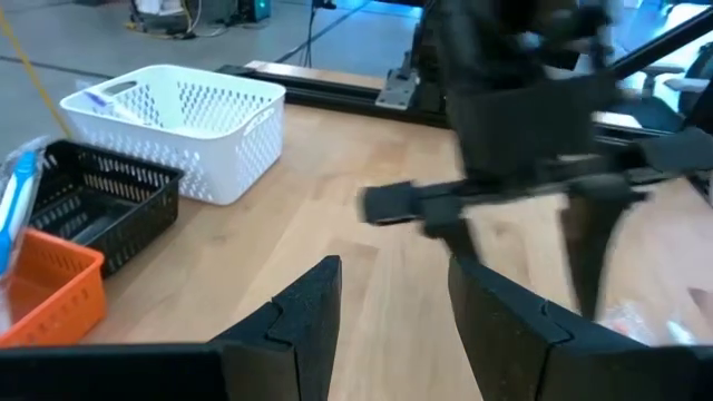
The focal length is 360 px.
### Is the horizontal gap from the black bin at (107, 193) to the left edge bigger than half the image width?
no

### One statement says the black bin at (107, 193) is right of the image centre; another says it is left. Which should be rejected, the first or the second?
the first

